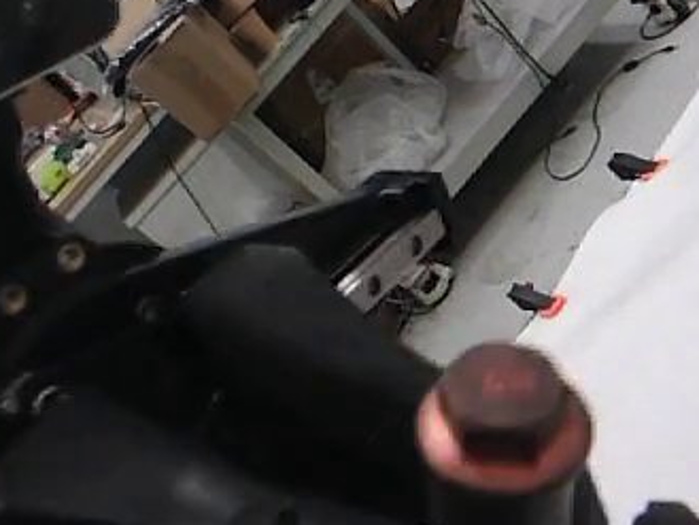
ok so the spot at (x=75, y=445) and the spot at (x=324, y=128), which one is further away from the camera in this shot
Answer: The spot at (x=324, y=128).
What depth would a depth sensor at the camera report for the spot at (x=179, y=98)? Answer in centimeters. A rough figure will do.
Answer: 227 centimeters.
Is the spot at (x=629, y=296) less than 100 centimeters from the camera? Write 1 for yes and 0 for no.
Answer: 1
How far does the spot at (x=75, y=447) lie from the point of view of this shot? Answer in centimeters. A rough figure will do.
Answer: 15 centimeters.
